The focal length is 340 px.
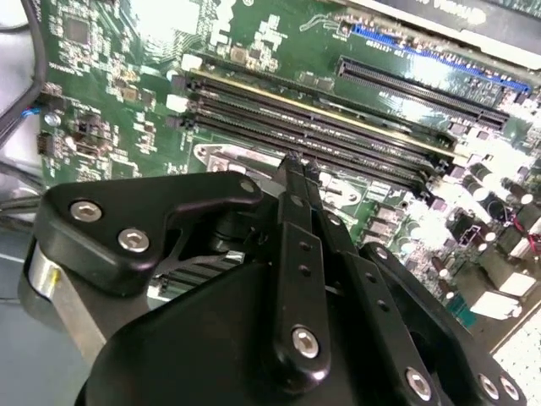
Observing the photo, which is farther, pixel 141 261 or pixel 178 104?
pixel 178 104

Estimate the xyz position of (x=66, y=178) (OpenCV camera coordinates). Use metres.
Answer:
(-0.129, -0.015, 0.212)

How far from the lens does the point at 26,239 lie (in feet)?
0.837

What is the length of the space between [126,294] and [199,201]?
1.26 inches

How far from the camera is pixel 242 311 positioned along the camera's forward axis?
0.072 metres

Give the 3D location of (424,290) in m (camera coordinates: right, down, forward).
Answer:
(0.051, 0.029, 0.108)

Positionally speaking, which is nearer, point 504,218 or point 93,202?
point 93,202

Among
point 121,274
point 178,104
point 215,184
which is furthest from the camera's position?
point 178,104

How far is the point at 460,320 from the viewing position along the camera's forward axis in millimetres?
237

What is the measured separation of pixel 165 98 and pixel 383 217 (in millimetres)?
143

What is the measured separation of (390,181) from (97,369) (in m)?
0.175

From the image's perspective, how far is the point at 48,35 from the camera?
0.560 feet

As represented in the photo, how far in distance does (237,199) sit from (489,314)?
7.47 inches

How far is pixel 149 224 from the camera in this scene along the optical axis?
0.077 meters

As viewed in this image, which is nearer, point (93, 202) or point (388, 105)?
point (93, 202)

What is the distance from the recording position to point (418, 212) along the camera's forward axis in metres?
0.207

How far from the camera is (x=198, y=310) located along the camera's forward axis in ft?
0.220

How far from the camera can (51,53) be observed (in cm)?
17.5

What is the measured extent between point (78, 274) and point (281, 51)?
0.141 metres

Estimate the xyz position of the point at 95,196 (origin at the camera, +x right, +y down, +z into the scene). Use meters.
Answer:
(-0.040, -0.001, 0.077)

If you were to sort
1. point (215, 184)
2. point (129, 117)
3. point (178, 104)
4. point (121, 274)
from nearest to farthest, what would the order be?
point (121, 274) < point (215, 184) < point (178, 104) < point (129, 117)

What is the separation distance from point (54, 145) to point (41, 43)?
0.059 meters

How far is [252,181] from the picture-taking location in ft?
0.385
